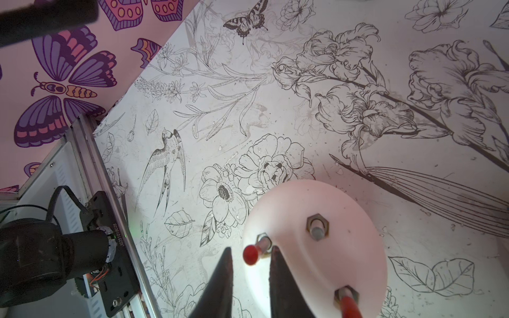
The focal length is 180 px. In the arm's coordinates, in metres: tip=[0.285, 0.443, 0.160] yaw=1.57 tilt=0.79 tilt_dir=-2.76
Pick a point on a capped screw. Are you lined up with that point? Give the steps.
Capped screw: pixel (263, 243)
Where the gripper would land if lowered vertically: (256, 253)
Offset right in the image ~ -0.002 m
Offset up in the image ~ 0.002 m
Image right, in the arm's axes = (cos(yaw), sin(yaw)) = (cos(1.57), sin(1.57)) = (0.001, 1.000)
Image up, in the arm's axes = (-sin(yaw), cos(yaw)) = (-1.000, 0.001)
Move = offset right * image right + offset up * image up = -0.002 * (0.001, 1.000) + 0.002 * (-1.000, 0.001) = (-0.002, -0.002) m
Goal = tip + move = (0.285, 0.443) + (-0.002, -0.002) = (0.283, 0.441) m
Distance to move = sqrt((-0.002)**2 + (-0.002)**2) = 0.003 m
Lined up (within 0.02 m)? 0.003 < 0.02, so yes
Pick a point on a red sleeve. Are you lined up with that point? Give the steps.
Red sleeve: pixel (349, 304)
Where the gripper would land if lowered vertically: (256, 253)
Offset right in the image ~ 0.046 m
Offset up in the image ~ -0.022 m
Image right, in the arm's axes = (cos(yaw), sin(yaw)) = (cos(1.57), sin(1.57)) = (0.001, 1.000)
Image up, in the arm's axes = (-sin(yaw), cos(yaw)) = (-1.000, 0.001)
Move = offset right * image right + offset up * image up = 0.046 * (0.001, 1.000) + (-0.022) * (-1.000, 0.001) = (0.022, 0.046) m
Goal = tip + move = (0.285, 0.443) + (0.022, 0.046) = (0.307, 0.489) m
Distance to move = sqrt(0.022**2 + 0.046**2) = 0.051 m
Lined up (within 0.02 m)? 0.051 >= 0.02, so no
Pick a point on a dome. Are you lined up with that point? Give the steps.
Dome: pixel (316, 264)
Where the gripper would land if lowered vertically: (256, 253)
Offset right in the image ~ 0.032 m
Offset up in the image ~ -0.007 m
Image right, in the arm's axes = (cos(yaw), sin(yaw)) = (cos(1.57), sin(1.57)) = (0.001, 1.000)
Image up, in the arm's axes = (-sin(yaw), cos(yaw)) = (-1.000, 0.001)
Move = offset right * image right + offset up * image up = 0.032 * (0.001, 1.000) + (-0.007) * (-1.000, 0.001) = (0.007, 0.032) m
Goal = tip + move = (0.285, 0.443) + (0.007, 0.032) = (0.292, 0.475) m
Distance to move = sqrt(0.007**2 + 0.032**2) = 0.033 m
Lined up (within 0.02 m)? 0.033 >= 0.02, so no
